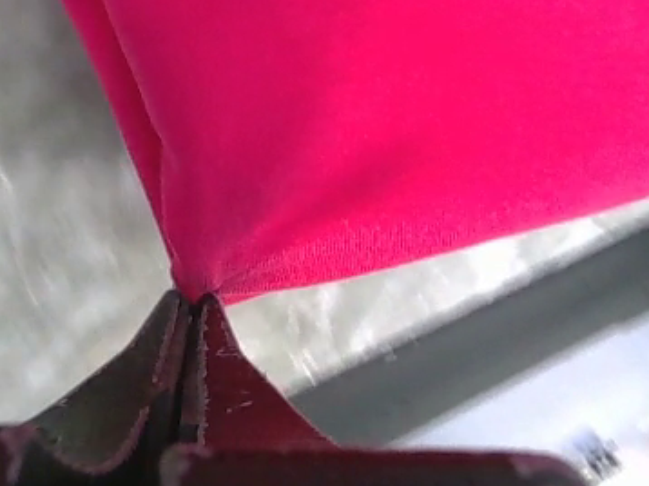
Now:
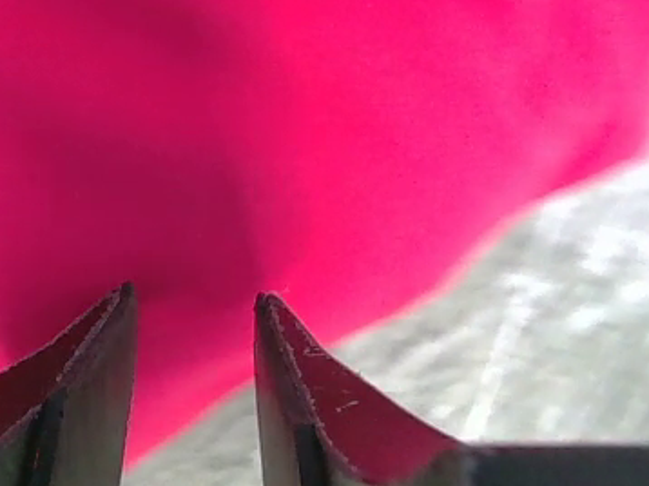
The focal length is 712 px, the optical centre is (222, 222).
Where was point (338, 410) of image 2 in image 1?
on the gripper
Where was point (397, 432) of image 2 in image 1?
on the gripper
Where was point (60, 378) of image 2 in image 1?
on the gripper
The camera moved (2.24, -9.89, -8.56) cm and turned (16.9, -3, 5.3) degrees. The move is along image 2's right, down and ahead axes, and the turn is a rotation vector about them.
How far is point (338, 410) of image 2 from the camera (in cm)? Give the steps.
In image 1: it moves with the camera, so can't triangulate
Depth ≈ 8.6 cm
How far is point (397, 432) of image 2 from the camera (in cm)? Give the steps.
In image 1: it moves with the camera, so can't triangulate
Depth ≈ 7.8 cm
